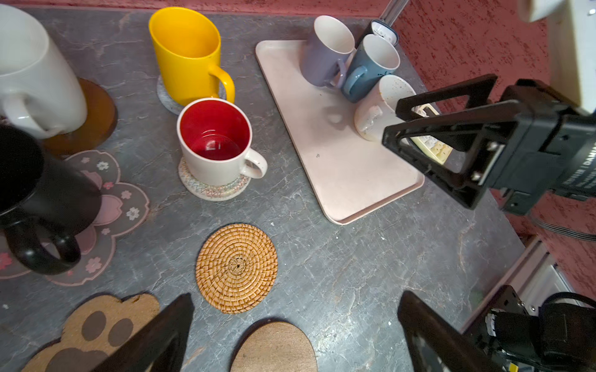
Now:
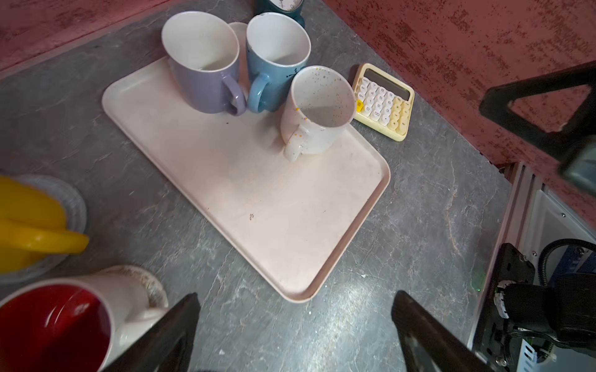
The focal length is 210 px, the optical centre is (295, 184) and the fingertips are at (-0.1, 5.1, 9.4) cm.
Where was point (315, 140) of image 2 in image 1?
[379, 124]
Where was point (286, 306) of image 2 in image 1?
[322, 222]
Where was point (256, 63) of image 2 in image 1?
[362, 58]
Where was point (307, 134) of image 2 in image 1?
[379, 114]
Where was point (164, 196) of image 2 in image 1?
[269, 115]
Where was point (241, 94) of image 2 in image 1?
[344, 74]
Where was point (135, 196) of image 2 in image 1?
[253, 106]
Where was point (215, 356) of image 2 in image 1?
[267, 223]
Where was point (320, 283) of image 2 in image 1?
[350, 220]
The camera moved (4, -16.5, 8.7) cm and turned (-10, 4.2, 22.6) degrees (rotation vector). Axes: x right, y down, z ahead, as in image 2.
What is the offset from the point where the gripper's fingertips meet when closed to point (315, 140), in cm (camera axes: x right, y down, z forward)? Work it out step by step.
Match in image 1: (379, 124)
Lens distortion: small
Corrected for the turn = (379, 124) rotated by (10, -4.2, -22.6) degrees = (330, 57)
Disparity in y = 57 - 140 = -83 px
Pixels from centre = 57 - 184 = -127 px
Depth = (focal length * move down - pixels from centre * move ahead) / disparity = (210 * (-16.5) - (-127) * 8.7) / (-83) = (-3465 - (-1104.9)) / (-83) = -2360.1 / (-83) = 28.4 cm
Right of the camera ~ 2.6 cm
Down from the camera ~ -5.5 cm
Offset = (right, down, depth) - fingertips = (2.6, -5.5, 28.4) - (-0.1, 5.1, 9.4) = (2.7, -10.6, 19.0) cm
Between the fingers? no
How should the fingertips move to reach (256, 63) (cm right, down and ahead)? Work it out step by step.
Match in image 1: (362, 58)
Lens distortion: small, but non-square pixels can throw off triangulation
Depth by eye ~ 25.5 cm
Right of the camera ~ -4.8 cm
Down from the camera ~ -13.8 cm
Offset = (right, down, depth) - fingertips = (-4.8, -13.8, 25.5) - (-0.1, 5.1, 9.4) = (-4.7, -18.9, 16.1) cm
Between the fingers? no
